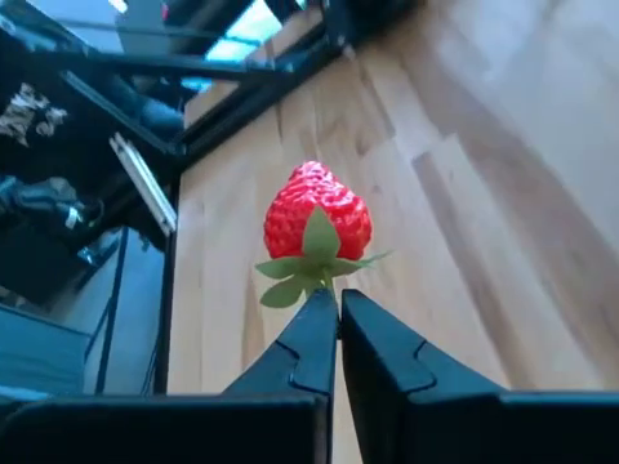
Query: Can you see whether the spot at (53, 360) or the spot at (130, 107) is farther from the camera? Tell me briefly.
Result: That would be the spot at (53, 360).
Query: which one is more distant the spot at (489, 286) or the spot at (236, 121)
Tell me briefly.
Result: Farther: the spot at (236, 121)
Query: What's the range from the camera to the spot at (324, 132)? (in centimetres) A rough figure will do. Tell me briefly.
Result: The camera is 47 cm from the spot at (324, 132).
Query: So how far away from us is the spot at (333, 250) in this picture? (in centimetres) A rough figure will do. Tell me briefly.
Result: It's about 10 cm away.
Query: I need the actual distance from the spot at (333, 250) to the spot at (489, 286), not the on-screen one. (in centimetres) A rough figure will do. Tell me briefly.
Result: 22 cm
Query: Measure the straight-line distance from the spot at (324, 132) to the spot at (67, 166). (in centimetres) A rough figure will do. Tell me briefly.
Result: I get 52 cm.
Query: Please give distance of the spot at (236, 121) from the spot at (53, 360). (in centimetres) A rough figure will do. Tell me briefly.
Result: Close to 196 cm.
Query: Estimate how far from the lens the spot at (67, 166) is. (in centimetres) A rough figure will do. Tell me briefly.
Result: It's roughly 73 cm from the lens.
